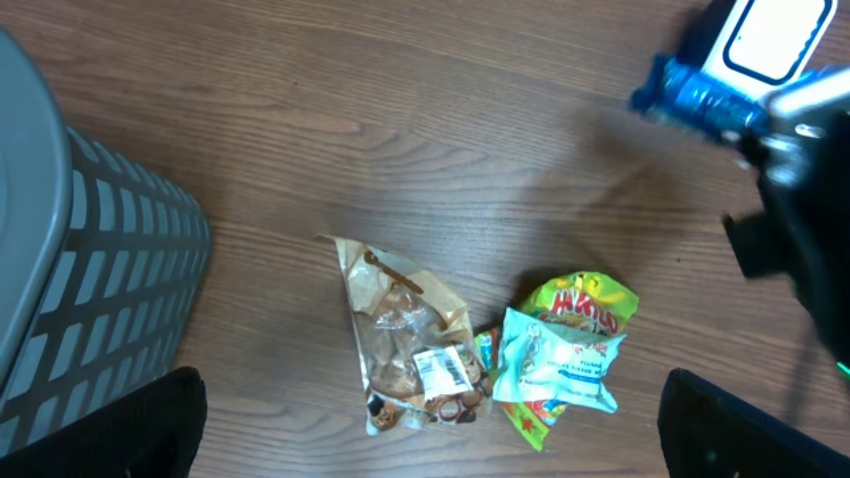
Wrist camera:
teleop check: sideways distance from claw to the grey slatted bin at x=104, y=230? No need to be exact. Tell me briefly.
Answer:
I'd say 16 centimeters to the left.
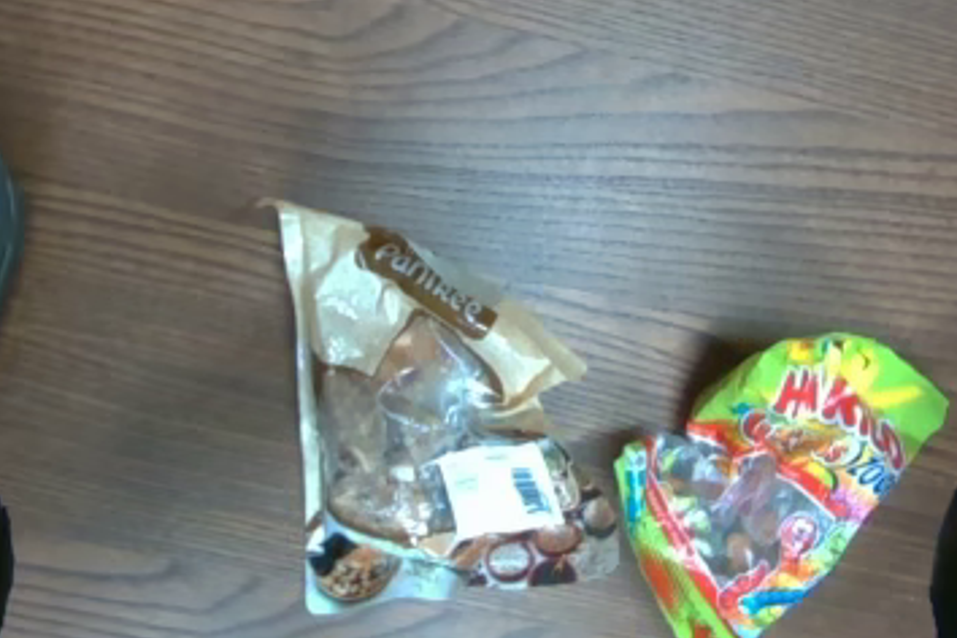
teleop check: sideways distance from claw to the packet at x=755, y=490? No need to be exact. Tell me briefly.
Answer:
I'd say 13 centimeters to the right.
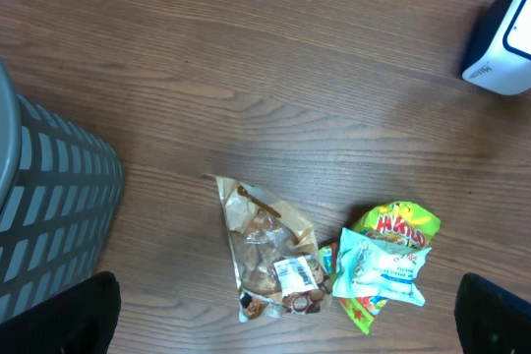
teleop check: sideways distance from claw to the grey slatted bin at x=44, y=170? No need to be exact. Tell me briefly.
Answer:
I'd say 16 centimeters to the left.
